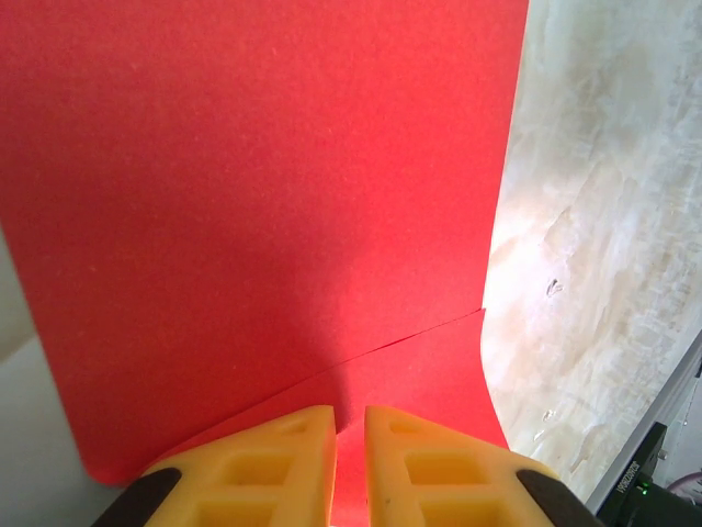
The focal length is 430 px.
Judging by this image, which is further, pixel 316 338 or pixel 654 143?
pixel 654 143

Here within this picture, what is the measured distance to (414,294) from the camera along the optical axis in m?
0.099

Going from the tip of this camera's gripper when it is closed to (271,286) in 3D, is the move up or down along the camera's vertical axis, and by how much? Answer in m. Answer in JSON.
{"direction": "up", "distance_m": 0.031}

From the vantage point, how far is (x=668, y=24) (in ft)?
0.544

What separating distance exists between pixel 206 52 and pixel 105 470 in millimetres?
61

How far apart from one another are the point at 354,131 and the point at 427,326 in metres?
0.052

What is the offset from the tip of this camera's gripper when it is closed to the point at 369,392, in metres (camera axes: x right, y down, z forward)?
(0.005, -0.006, 0.003)

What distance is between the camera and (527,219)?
0.130 m

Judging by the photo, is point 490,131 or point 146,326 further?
point 490,131

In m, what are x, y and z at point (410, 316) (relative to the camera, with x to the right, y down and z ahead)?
(0.015, 0.011, 0.100)

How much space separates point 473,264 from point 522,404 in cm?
8.9

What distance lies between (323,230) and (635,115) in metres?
0.160

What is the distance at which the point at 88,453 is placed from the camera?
0.061 meters

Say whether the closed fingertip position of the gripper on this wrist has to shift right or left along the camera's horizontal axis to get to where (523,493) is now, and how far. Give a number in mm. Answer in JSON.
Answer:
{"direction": "right", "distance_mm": 23}

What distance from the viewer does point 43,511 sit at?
0.193 ft

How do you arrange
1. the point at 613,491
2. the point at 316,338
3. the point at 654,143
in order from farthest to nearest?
the point at 613,491 → the point at 654,143 → the point at 316,338

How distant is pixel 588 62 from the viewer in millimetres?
130

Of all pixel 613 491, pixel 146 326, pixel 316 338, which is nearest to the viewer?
pixel 146 326

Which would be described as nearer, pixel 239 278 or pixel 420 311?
pixel 239 278

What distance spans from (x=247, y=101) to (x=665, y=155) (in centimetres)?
23.0

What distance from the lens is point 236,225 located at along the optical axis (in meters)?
0.066

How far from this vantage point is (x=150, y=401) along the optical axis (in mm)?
65

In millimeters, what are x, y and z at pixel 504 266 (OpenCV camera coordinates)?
(48, 0, 128)

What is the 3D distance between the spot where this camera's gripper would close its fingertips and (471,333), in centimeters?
4.7

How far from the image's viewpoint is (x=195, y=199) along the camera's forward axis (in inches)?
2.40

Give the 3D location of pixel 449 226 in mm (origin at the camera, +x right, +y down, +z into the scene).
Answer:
(25, -9, 101)
